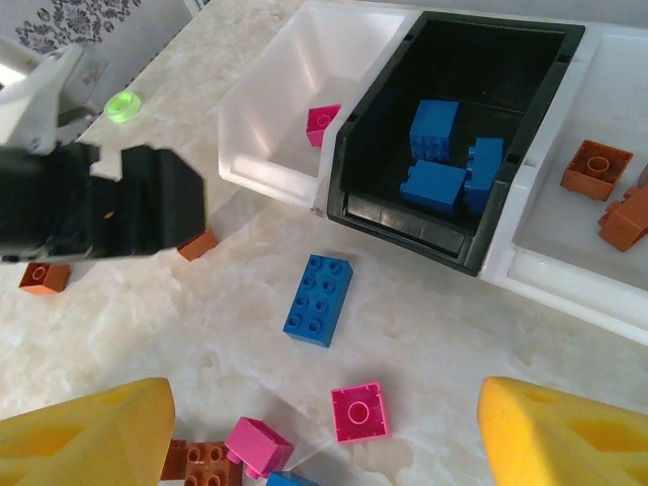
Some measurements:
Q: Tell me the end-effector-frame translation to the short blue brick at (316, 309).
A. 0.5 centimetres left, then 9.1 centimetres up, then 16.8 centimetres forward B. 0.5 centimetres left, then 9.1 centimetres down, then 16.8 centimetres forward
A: B.
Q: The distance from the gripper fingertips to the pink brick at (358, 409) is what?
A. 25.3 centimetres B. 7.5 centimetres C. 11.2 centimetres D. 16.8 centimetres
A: D.
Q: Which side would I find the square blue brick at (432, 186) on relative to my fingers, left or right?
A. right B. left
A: A.
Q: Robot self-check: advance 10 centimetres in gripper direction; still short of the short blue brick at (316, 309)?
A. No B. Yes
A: B.
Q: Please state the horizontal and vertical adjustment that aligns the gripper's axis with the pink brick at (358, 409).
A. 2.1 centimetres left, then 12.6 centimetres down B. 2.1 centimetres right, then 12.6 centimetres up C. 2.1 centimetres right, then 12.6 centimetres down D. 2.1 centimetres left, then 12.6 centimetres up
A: C.
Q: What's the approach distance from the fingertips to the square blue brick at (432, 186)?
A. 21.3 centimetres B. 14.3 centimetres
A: A.
